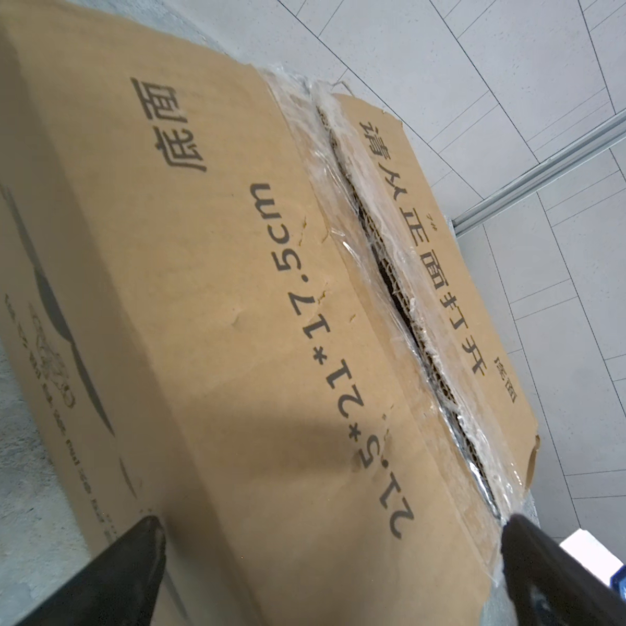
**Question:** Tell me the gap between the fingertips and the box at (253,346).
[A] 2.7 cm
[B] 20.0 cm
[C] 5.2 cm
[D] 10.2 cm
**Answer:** C

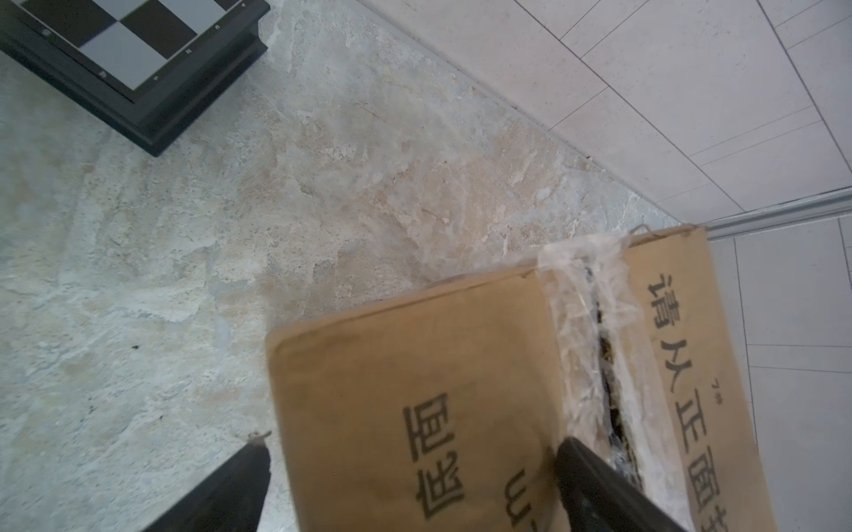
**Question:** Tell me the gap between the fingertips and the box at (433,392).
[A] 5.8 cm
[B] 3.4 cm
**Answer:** B

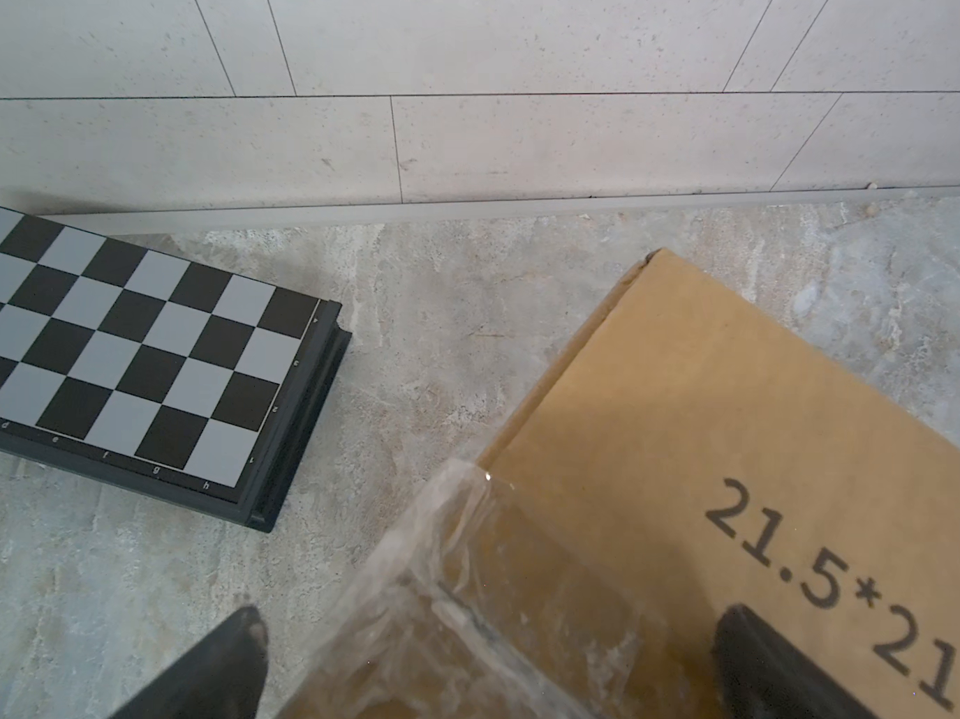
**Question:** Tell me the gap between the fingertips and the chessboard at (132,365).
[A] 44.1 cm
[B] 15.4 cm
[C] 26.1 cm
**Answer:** C

